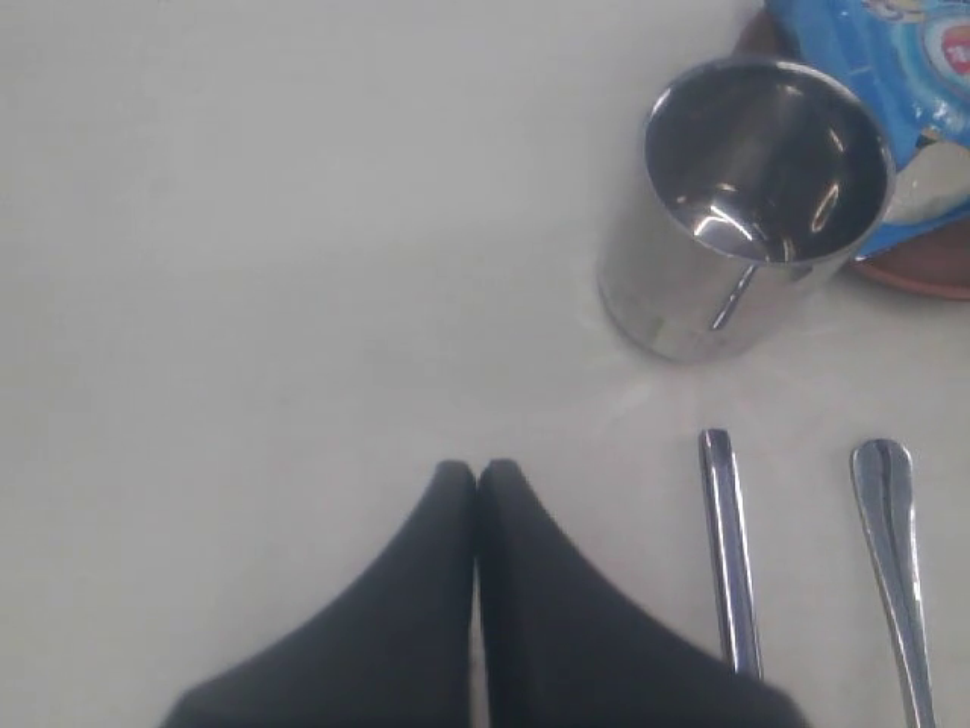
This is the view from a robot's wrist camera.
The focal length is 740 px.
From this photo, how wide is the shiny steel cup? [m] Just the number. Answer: 0.057
